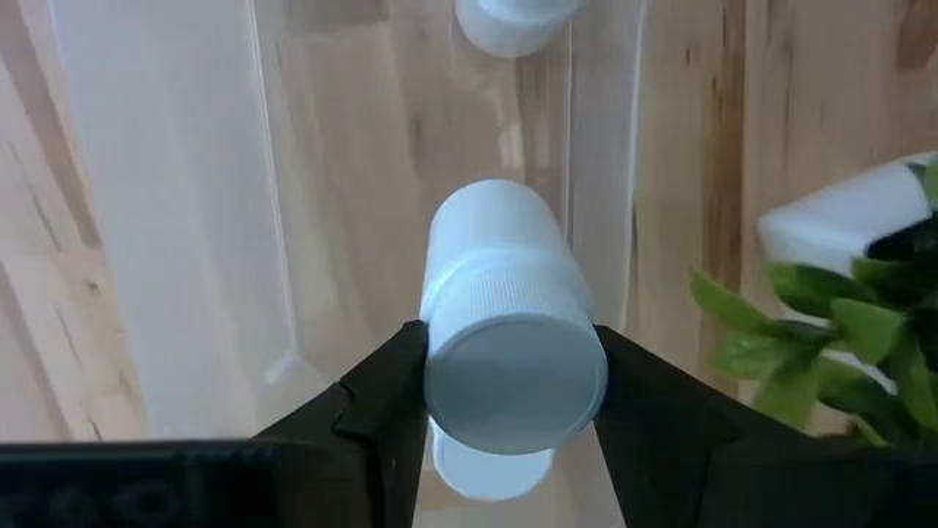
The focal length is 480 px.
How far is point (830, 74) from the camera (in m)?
0.181
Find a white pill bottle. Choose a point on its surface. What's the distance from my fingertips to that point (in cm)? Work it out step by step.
Where the fingertips would meet: pixel (516, 351), depth ≈ 11.0 cm
White pill bottle: pixel (499, 272), depth ≈ 9.5 cm
Forward = object depth - fingertip depth = 9.5 - 11.0 = -1.5 cm
Right of the fingertips ≈ -0.5 cm
Down from the fingertips ≈ -1.8 cm
Distance = √(forward² + right² + down²) = √((-1.5)² + (-0.5)² + (-1.8)²) = 2.4 cm
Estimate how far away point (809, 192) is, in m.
0.193
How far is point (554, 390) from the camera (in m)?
0.090
